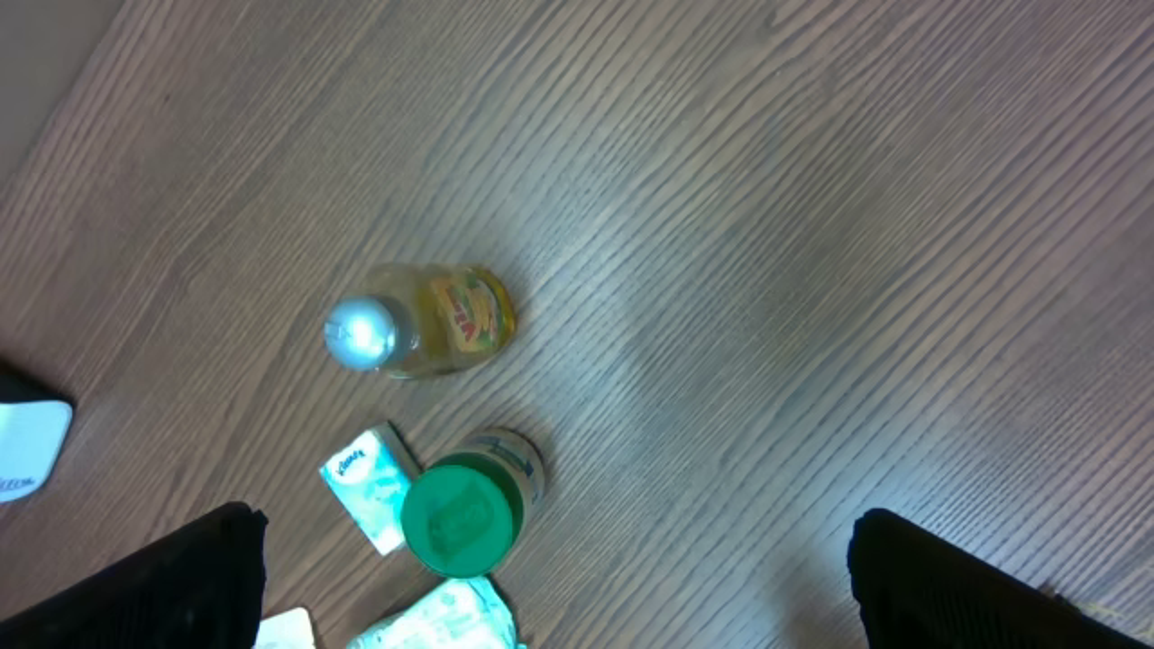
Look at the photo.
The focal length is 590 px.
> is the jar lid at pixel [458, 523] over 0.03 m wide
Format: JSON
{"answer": true}
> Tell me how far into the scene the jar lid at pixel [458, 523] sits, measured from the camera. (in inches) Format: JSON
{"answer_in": 12.8}
